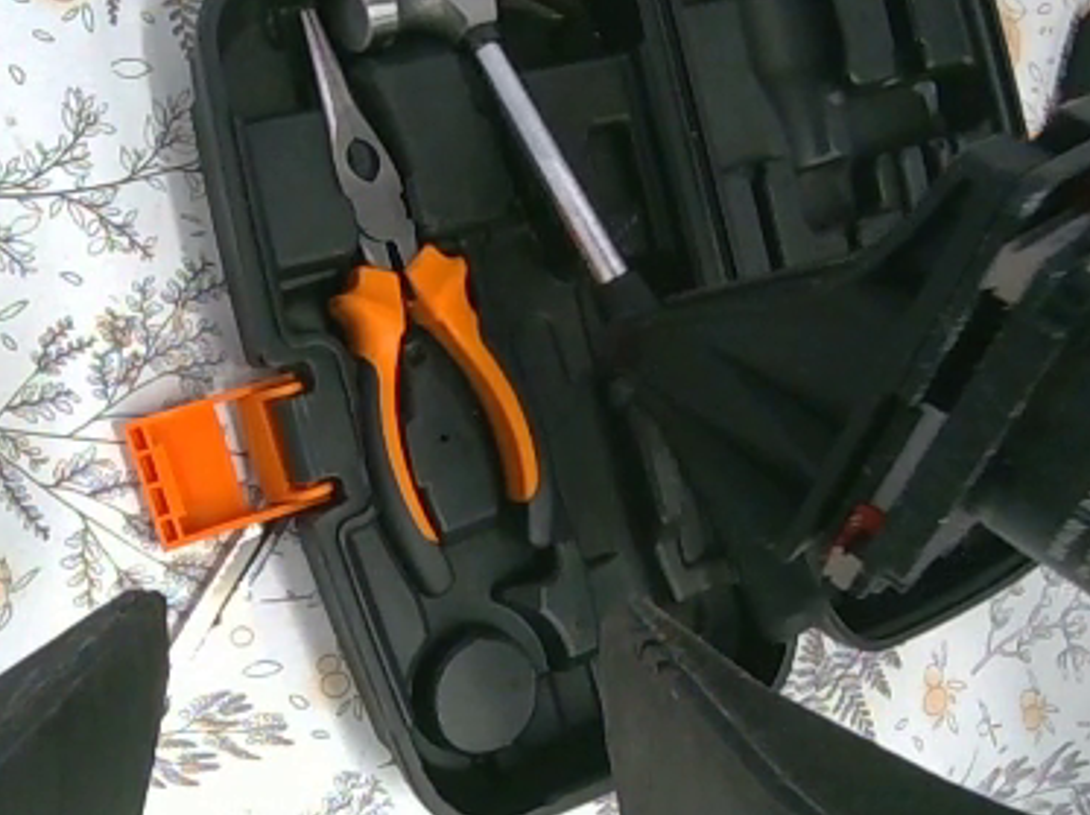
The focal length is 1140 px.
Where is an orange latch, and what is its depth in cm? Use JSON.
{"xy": [197, 495], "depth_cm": 30.6}
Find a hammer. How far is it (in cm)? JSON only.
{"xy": [448, 4], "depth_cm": 31.3}
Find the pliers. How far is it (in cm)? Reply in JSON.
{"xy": [416, 281], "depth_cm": 31.4}
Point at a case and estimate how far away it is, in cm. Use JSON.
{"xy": [761, 80], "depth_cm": 38.2}
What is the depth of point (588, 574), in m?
0.35
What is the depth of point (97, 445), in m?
0.30
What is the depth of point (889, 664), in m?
0.43
